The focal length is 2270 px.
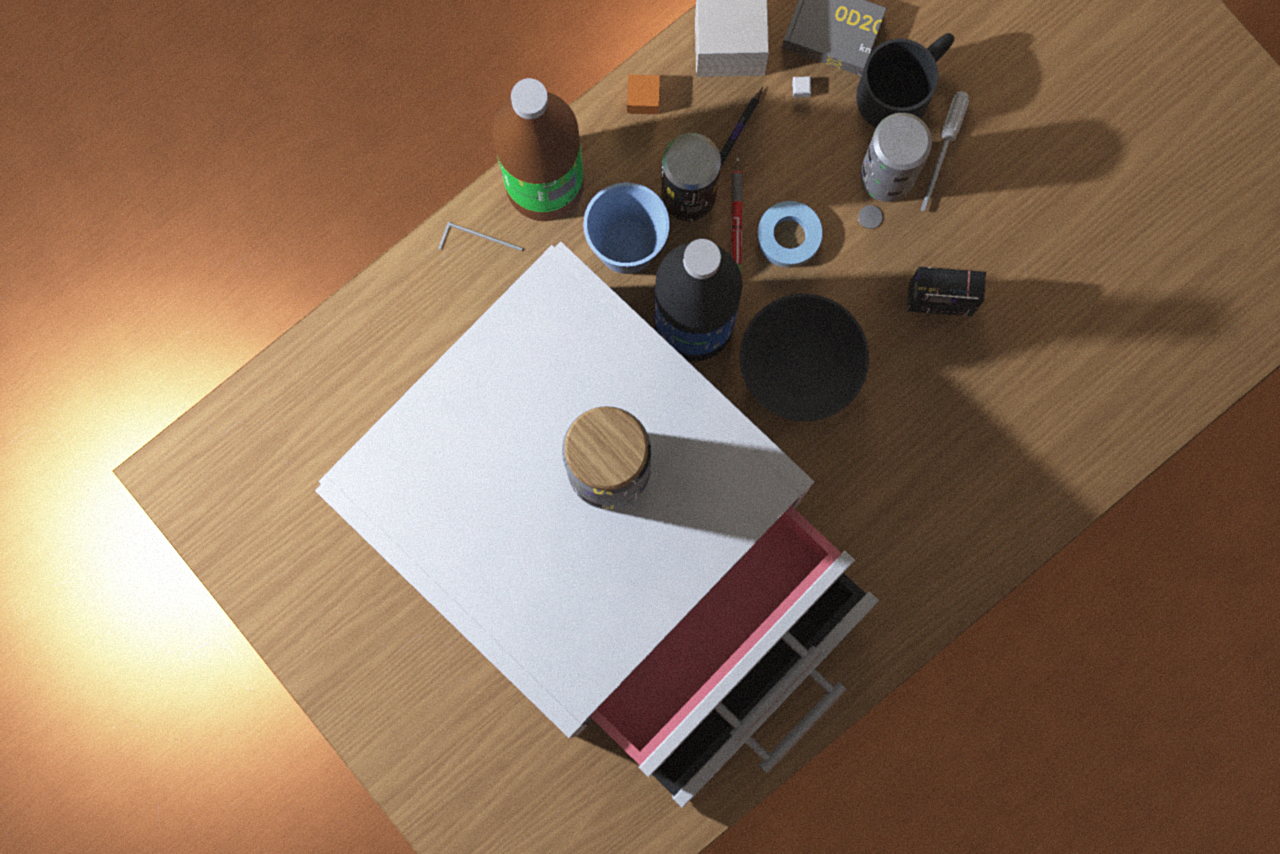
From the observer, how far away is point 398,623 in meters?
2.12

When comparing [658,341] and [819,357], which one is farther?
[819,357]

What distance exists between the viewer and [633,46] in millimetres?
2986

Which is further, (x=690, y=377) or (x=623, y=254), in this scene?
(x=623, y=254)

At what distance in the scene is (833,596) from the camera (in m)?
2.11

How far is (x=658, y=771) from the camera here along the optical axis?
6.639 ft

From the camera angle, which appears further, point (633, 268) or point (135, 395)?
point (135, 395)

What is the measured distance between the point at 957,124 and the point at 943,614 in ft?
1.54

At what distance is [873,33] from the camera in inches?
85.43

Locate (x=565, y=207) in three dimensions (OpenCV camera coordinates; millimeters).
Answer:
(-71, -208, 2144)

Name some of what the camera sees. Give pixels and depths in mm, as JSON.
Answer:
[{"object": "jar", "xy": [607, 457], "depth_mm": 1780}, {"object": "box", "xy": [946, 291], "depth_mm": 2080}]

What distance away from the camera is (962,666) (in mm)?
2878

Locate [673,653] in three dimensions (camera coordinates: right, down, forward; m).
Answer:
(0.030, 0.200, 2.003)

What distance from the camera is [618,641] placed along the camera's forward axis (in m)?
1.91

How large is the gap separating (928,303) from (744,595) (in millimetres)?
335

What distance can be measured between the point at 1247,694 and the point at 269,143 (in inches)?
56.95

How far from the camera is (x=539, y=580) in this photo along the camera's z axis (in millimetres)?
1916

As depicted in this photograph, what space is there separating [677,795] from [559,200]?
0.56 meters
